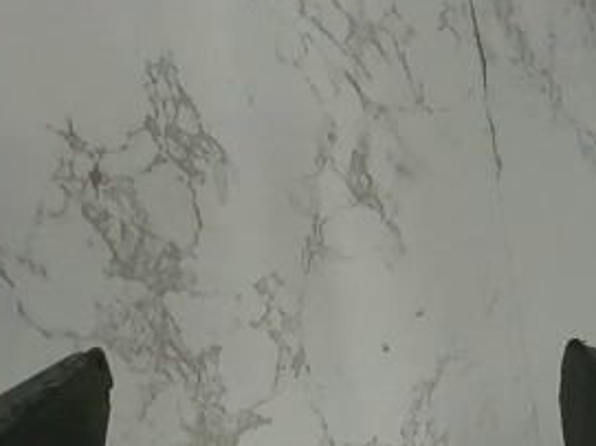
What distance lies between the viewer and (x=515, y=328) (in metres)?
0.385

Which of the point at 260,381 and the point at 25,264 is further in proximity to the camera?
the point at 260,381

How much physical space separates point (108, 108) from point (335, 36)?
0.105 meters

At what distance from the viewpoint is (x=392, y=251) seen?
36.7cm

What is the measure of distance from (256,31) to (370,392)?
156mm

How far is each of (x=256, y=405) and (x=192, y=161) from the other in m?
0.098

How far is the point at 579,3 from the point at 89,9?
245 mm

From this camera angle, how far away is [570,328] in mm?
398

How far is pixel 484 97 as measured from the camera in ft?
1.312

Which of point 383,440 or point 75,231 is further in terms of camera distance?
point 383,440

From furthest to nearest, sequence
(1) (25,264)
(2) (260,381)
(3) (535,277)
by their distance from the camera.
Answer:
(3) (535,277), (2) (260,381), (1) (25,264)

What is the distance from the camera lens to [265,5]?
363 mm

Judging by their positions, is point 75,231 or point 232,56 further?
point 232,56

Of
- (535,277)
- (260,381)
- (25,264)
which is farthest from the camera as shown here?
(535,277)

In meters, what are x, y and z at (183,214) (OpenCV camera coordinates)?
(-0.043, -0.003, 0.334)

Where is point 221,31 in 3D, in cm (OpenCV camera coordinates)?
(-3.1, -7.7, 35.3)

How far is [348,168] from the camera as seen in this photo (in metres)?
0.366

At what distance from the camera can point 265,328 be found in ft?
1.110

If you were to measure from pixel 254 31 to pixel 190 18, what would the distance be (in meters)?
0.027

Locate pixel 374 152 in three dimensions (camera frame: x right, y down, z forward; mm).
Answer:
(33, -30, 372)

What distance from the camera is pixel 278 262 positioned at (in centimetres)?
34.6

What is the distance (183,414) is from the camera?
320 millimetres

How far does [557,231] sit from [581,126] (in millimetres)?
57
